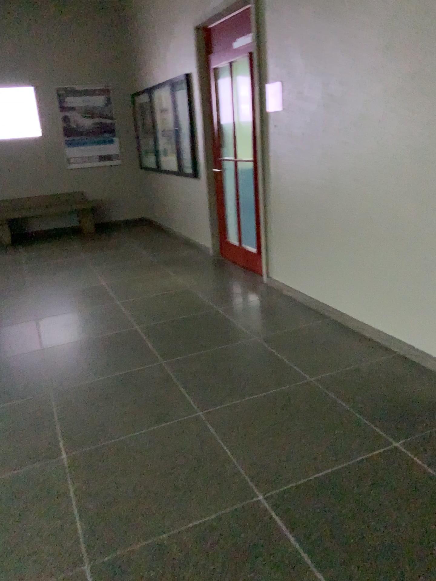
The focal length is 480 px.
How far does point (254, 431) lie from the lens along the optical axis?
233 centimetres

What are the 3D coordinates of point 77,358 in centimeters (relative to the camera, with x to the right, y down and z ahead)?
(-94, 50, 324)

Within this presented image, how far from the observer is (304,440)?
223cm

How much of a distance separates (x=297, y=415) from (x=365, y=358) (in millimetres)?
753

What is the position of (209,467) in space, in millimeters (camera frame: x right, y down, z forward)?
(-36, 805, 2102)

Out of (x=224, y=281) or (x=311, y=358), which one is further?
(x=224, y=281)

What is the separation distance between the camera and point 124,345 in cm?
341

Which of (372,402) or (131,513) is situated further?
(372,402)

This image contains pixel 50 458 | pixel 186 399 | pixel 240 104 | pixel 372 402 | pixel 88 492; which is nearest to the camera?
pixel 88 492

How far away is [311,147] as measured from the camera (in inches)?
136

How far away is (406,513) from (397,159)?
72.4 inches

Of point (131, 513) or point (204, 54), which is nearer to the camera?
point (131, 513)

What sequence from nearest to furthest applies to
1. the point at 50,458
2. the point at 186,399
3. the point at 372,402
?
the point at 50,458
the point at 372,402
the point at 186,399

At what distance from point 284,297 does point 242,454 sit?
2053 millimetres

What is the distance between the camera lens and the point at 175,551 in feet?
5.55

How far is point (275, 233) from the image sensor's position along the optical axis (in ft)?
13.8

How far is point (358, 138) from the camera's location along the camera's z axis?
2973 mm

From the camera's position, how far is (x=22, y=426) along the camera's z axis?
252 cm

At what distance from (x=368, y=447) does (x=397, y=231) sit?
1292 mm

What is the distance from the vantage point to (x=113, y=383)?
9.47 feet

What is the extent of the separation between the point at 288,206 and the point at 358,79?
1216mm

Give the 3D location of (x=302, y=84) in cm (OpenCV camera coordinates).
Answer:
(61, -143, 341)

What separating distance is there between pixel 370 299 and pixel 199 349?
3.87 ft
